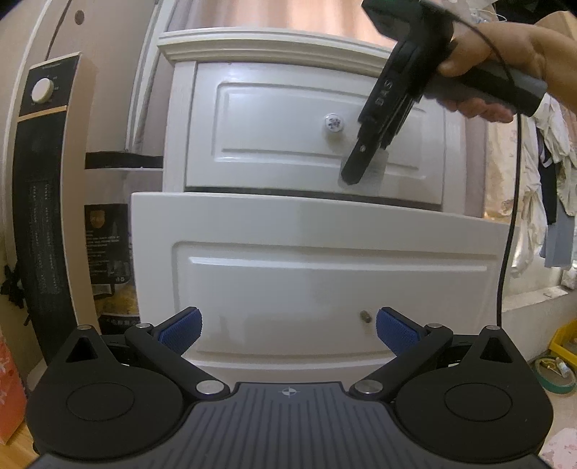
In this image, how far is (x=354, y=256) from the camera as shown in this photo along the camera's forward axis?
217 millimetres

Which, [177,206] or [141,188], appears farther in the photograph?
[141,188]

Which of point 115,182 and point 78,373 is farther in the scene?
point 115,182

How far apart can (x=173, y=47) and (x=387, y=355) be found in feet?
1.561

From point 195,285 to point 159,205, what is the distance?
7.1cm

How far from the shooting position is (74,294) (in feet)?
1.000

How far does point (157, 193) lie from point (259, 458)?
0.198 m

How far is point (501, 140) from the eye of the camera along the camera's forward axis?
73.7cm

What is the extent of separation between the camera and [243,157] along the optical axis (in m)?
0.357

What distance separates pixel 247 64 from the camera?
325mm

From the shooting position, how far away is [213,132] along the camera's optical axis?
0.344 m

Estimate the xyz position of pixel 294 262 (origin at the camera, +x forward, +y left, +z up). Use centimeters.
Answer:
(21.4, -0.4, -1.4)

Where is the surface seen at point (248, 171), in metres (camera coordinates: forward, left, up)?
(0.358, 0.055, 0.101)

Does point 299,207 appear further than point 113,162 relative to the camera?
No

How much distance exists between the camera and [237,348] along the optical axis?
0.742 ft

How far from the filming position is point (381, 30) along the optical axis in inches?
6.97

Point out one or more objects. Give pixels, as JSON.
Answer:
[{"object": "tall heater", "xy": [43, 202]}]

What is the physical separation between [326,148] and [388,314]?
0.288 m
